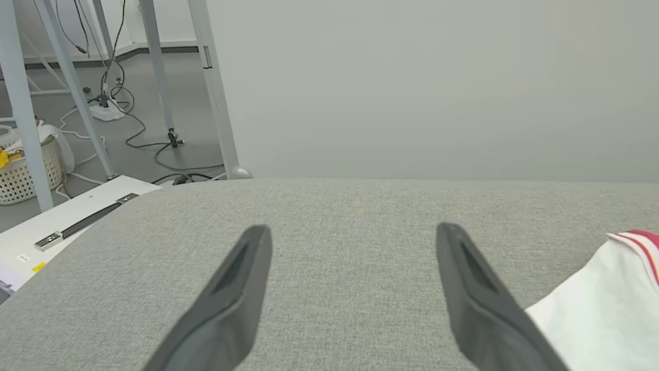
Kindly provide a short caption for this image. Robot gripper above a grey surface
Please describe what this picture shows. Two dark gripper fingers extend over a grey, fabric-like surface with a white and red cloth at the right, while a pale panel, metal legs, cables and a basket appear behind.
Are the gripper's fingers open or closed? Open, with nothing between them
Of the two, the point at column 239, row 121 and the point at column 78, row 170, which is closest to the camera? The point at column 239, row 121.
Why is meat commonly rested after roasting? Resting helps the meat retain more of its juices when it is carved.
